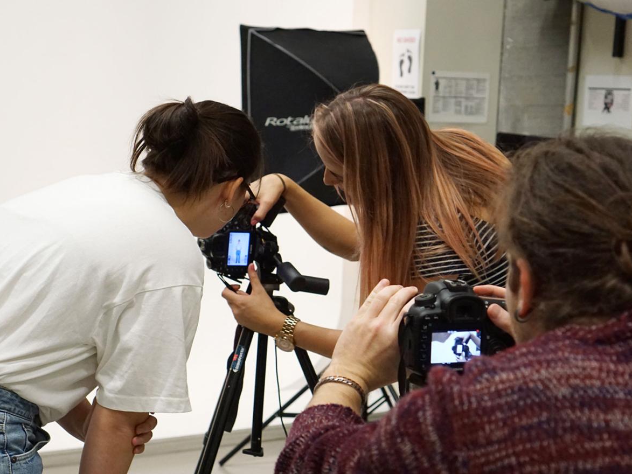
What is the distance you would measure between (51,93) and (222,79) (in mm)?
597

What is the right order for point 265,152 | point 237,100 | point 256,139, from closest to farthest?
point 256,139 < point 265,152 < point 237,100

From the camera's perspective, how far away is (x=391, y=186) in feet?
4.94

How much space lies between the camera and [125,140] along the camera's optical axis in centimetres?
269

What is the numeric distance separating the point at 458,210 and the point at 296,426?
0.76 metres

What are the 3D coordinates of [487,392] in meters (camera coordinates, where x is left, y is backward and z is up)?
(-0.15, -0.67, -0.14)

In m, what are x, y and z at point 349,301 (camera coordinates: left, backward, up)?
(-0.14, -3.10, -0.27)

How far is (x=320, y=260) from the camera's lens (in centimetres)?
307

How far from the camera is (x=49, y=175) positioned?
2.62 m

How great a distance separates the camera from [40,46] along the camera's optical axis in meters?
2.51

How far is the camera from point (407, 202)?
4.93 ft

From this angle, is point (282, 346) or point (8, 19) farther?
point (8, 19)

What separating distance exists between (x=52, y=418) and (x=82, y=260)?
0.30m

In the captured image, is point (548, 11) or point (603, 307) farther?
point (548, 11)

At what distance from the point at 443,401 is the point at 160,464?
210 centimetres

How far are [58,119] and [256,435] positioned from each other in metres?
1.36

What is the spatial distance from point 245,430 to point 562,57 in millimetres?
1902

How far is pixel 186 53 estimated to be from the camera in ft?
8.88

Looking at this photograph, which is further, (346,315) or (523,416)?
(346,315)

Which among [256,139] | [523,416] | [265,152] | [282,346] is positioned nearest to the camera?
[523,416]

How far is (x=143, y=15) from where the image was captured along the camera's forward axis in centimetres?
262

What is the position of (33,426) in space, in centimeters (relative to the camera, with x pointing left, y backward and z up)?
(45, -121, -30)

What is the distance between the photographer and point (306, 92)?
7.61ft
